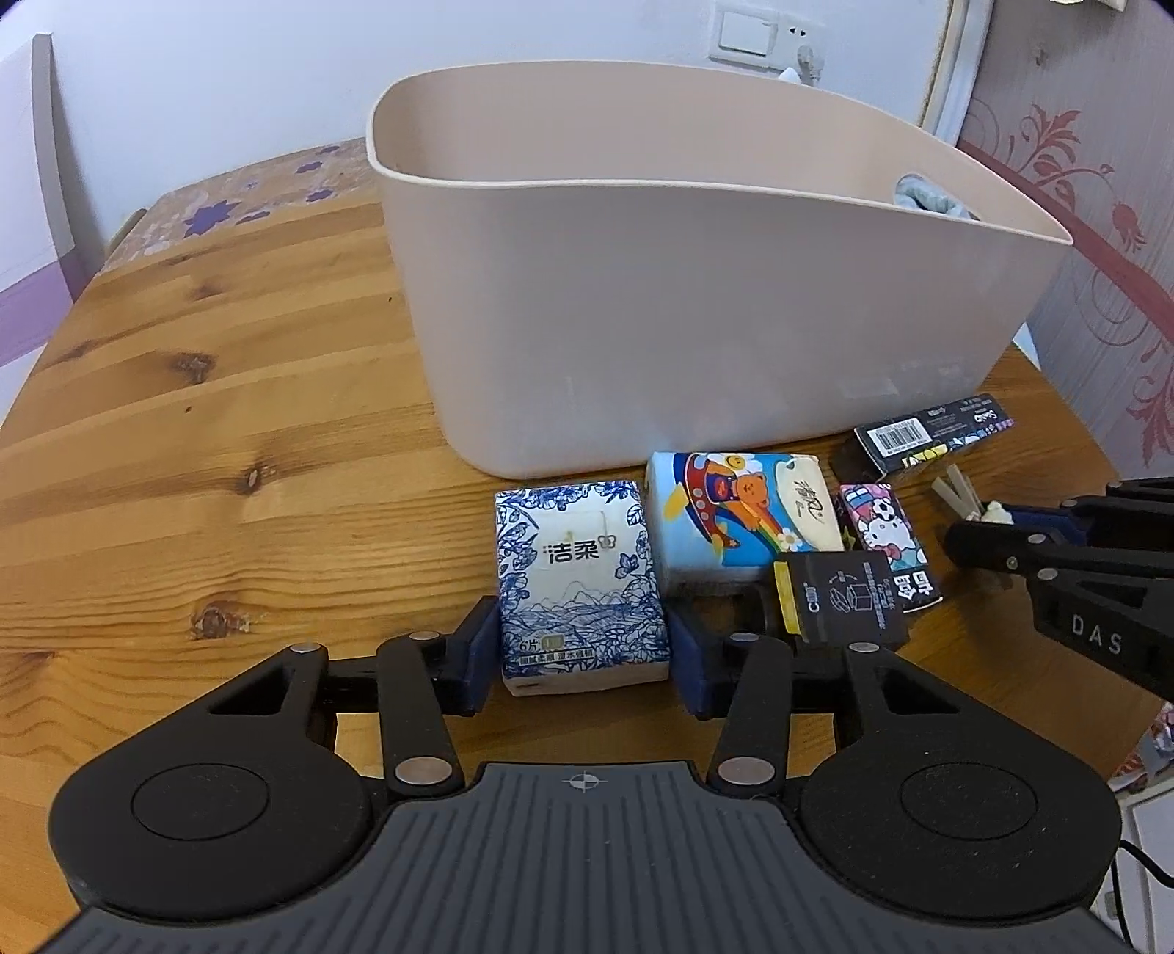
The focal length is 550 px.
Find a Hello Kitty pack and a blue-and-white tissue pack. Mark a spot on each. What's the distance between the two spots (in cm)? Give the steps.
Hello Kitty pack: at (883, 535), depth ≈ 16.9 cm
Blue-and-white tissue pack: at (580, 581), depth ≈ 14.7 cm
Gap in the image plane ≈ 10.5 cm
Depth gap = 16.9 - 14.7 = 2.2 cm
Distance = √(gap in the image plane² + depth gap²) = √(10.5² + 2.2²) = 10.7 cm
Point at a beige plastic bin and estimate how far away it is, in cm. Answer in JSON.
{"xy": [704, 308], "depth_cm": 13.9}
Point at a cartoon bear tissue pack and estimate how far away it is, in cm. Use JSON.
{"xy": [741, 514], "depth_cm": 17.4}
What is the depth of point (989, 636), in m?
0.168
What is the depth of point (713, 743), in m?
0.147
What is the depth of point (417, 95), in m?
0.212
